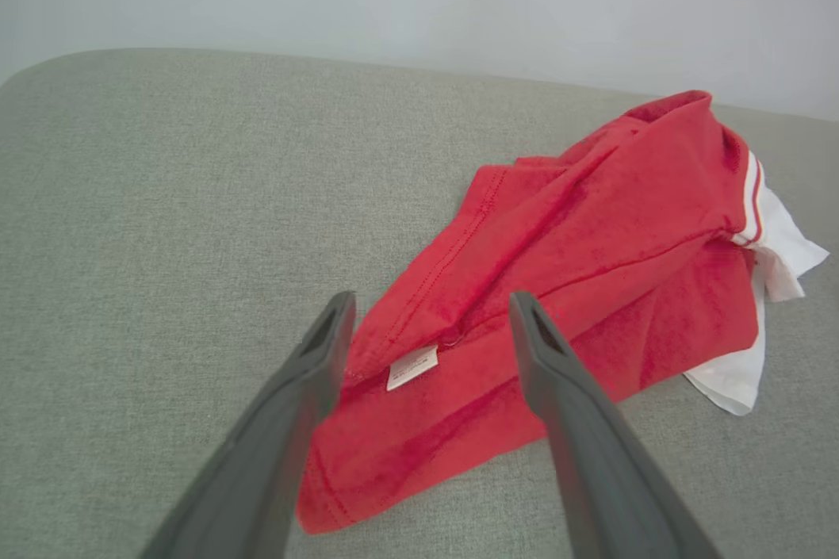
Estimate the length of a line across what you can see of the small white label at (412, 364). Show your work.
Actual span ≈ 2.5 cm
Opposite edges: (388, 379), (436, 352)
Apparent span = √((436 − 388)² + (379 − 352)²) = 55 px
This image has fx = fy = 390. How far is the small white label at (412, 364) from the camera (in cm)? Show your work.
Distance = focal length × actual span / apparent span = 390 × 2.5 / 55 = 17.7 cm
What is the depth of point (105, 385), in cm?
17.6
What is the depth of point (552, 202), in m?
0.212
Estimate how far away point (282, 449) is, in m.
0.064
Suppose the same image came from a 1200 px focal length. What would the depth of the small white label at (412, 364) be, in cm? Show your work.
Distance = focal length × actual span / apparent span = 1200 × 2.5 / 55 = 54.5 cm
